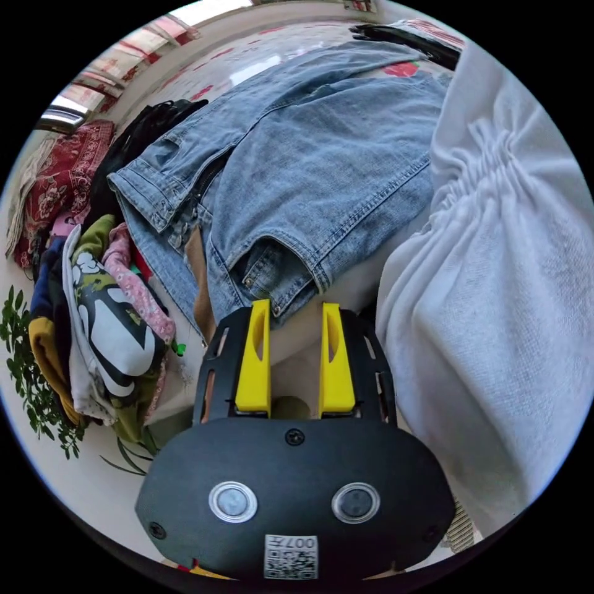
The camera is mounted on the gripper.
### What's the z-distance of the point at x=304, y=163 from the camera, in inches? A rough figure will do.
5 inches

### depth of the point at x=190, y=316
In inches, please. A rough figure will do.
7 inches

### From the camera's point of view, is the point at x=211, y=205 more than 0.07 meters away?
yes

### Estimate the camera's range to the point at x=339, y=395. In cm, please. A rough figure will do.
7 centimeters

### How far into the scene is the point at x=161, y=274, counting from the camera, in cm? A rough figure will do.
17 centimeters

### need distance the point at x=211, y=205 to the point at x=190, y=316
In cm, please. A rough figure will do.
13 centimeters

